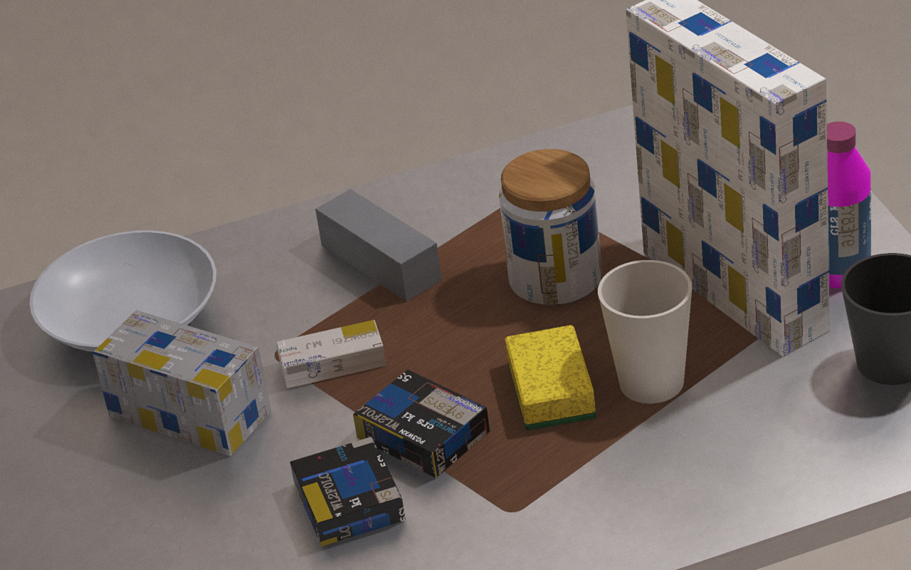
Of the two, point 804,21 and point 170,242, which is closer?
point 170,242

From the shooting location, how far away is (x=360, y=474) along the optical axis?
1993mm

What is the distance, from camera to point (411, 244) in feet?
7.246

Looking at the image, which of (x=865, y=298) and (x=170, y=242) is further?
(x=170, y=242)

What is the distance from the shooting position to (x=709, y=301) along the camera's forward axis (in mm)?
2165

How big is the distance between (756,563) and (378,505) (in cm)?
31.0

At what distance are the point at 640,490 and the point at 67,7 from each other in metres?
2.491

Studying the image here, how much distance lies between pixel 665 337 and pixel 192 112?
2.029 metres

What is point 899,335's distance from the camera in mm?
2006

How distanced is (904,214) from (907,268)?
57.94 inches

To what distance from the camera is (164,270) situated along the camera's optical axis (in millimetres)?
2274

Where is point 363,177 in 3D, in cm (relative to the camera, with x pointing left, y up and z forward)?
(14.3, 16.7, 372.2)

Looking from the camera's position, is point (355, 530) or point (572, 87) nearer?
point (355, 530)

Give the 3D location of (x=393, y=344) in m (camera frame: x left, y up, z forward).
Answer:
(0.056, -0.054, 2.167)

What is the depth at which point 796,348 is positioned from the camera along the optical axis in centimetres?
210.0

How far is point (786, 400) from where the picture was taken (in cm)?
205.1

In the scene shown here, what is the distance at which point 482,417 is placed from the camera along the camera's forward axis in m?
2.042

